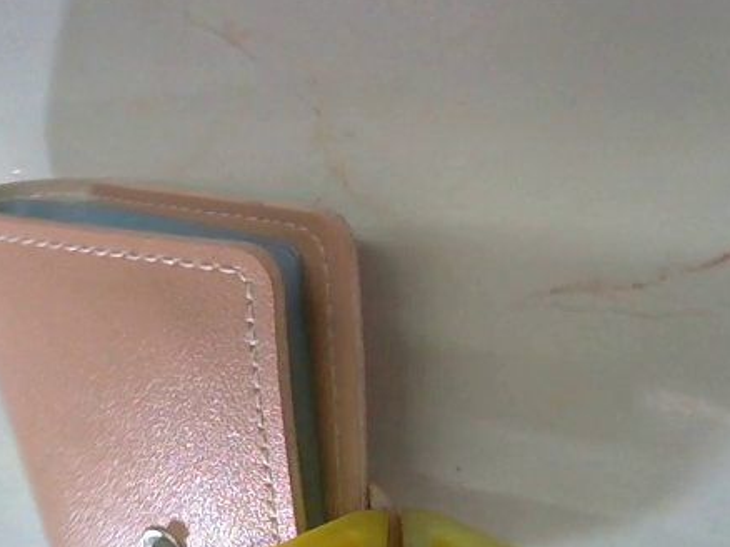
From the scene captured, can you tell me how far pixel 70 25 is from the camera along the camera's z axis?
111 mm

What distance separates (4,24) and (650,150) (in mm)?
107

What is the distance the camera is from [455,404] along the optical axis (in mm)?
109

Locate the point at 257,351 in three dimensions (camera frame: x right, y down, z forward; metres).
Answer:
(-0.014, 0.010, 0.087)

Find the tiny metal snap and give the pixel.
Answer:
(160, 546)

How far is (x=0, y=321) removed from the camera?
4.23 inches

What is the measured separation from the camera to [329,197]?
105mm

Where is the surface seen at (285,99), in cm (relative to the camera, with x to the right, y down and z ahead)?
(-1.2, -2.7, 10.2)

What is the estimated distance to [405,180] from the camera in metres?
0.100

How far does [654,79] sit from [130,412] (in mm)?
89

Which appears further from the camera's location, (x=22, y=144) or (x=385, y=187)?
(x=22, y=144)

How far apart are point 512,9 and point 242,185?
5.0 centimetres

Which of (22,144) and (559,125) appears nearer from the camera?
(559,125)

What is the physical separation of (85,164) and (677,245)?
3.89 inches

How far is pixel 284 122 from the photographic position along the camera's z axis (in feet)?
0.340

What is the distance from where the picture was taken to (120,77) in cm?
11.1

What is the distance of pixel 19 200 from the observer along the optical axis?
0.398ft
